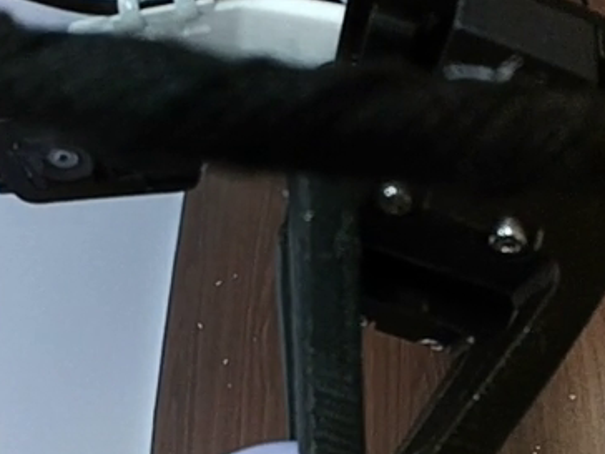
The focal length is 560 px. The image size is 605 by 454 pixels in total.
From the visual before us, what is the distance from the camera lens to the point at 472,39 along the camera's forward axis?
87 millimetres

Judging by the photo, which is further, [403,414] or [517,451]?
[403,414]

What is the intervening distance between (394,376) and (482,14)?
1.234 ft

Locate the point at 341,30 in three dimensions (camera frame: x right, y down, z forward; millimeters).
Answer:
(8, -39, 107)

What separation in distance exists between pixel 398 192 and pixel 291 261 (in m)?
0.021

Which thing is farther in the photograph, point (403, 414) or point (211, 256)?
point (211, 256)

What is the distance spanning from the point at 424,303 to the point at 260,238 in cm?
54.4

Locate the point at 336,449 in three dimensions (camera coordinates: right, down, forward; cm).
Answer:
(0.5, 3.5, 8.3)

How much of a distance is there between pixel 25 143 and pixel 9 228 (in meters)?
0.666

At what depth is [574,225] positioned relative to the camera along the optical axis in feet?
0.295

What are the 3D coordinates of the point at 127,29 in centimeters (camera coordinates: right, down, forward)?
(-3.9, -4.4, 11.5)

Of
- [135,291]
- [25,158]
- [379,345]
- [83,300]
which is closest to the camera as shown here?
[25,158]

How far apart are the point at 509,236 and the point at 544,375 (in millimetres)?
24

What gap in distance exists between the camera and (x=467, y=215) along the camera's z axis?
0.093 metres

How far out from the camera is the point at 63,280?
71.5cm

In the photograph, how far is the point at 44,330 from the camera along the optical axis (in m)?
0.669

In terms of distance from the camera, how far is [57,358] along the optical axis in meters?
0.666

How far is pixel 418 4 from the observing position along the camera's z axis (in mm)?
91

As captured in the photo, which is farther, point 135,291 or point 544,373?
point 135,291

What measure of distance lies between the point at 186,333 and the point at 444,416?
0.650 m

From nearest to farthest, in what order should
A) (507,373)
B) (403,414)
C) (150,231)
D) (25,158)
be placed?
(507,373)
(25,158)
(403,414)
(150,231)

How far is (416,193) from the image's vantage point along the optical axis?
93 mm

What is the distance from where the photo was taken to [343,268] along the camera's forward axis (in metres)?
0.089
